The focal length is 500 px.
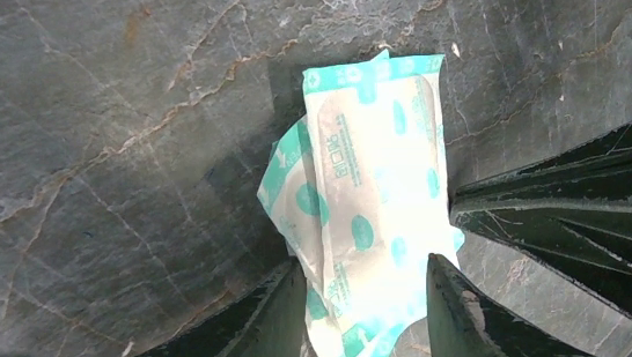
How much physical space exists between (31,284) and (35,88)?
42 millimetres

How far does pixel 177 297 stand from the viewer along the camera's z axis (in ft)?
0.44

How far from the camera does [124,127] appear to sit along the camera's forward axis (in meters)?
0.12

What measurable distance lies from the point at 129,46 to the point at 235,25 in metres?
0.03

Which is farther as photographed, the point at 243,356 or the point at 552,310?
the point at 552,310

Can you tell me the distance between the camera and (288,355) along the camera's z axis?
11.1 centimetres

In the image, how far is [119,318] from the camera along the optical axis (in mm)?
125

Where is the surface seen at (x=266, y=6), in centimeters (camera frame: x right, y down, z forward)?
(-1.2, -4.5, 13.6)

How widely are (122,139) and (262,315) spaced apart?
2.13 inches

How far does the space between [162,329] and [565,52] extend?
0.20 meters

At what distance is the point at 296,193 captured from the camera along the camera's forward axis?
143mm

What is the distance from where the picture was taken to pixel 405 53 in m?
0.17

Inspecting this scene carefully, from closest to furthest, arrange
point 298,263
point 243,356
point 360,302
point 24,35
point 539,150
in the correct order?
1. point 243,356
2. point 24,35
3. point 298,263
4. point 360,302
5. point 539,150

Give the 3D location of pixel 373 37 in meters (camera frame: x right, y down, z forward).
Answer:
(0.018, -0.044, 0.157)

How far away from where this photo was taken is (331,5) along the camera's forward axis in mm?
147

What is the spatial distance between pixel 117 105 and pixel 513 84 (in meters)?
0.15

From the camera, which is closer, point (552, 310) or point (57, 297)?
point (57, 297)

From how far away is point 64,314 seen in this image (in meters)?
0.12

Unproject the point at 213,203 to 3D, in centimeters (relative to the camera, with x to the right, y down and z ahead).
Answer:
(-2.6, 0.7, 13.5)

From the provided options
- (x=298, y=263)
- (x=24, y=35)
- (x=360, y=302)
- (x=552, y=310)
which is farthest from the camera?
(x=552, y=310)

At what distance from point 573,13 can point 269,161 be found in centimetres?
16.7

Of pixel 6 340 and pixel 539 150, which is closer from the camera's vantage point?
pixel 6 340

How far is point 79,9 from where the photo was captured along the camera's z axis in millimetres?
112
